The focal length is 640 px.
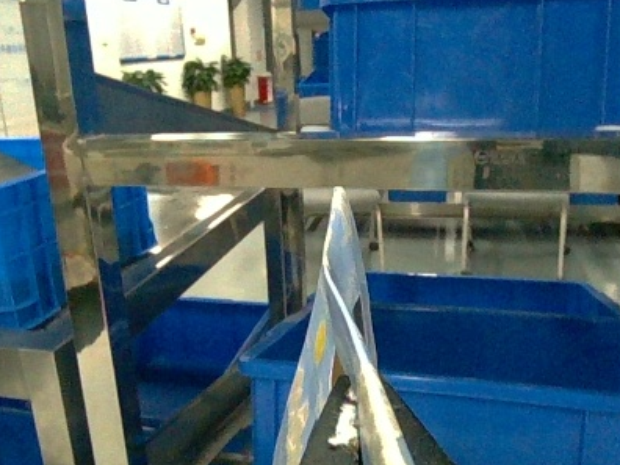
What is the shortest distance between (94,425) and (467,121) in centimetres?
52.4

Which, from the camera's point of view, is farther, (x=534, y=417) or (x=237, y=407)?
(x=237, y=407)

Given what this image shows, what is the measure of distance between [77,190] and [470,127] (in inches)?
17.37

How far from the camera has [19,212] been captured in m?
0.678

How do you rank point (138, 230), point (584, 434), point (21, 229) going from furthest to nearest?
point (138, 230)
point (21, 229)
point (584, 434)

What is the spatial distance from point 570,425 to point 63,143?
0.512 m

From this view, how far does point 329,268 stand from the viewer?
130mm

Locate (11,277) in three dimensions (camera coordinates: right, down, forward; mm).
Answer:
(-320, 49, 672)

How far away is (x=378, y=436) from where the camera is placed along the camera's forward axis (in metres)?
0.079

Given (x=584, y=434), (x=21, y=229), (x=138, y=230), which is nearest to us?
(x=584, y=434)

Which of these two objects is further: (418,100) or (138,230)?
(138,230)

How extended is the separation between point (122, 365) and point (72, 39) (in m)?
0.300

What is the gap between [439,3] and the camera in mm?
727

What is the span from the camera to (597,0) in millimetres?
682

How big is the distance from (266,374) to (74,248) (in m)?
0.225

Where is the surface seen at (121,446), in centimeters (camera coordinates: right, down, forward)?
(-18.8, 21.4, 61.7)

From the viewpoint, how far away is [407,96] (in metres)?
0.756

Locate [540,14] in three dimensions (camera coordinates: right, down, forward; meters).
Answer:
(0.251, -0.237, 0.699)

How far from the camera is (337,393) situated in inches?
3.43

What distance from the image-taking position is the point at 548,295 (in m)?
1.169

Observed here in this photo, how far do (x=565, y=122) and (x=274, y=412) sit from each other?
0.449m

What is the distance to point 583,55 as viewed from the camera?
2.279 ft

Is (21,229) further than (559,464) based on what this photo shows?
Yes
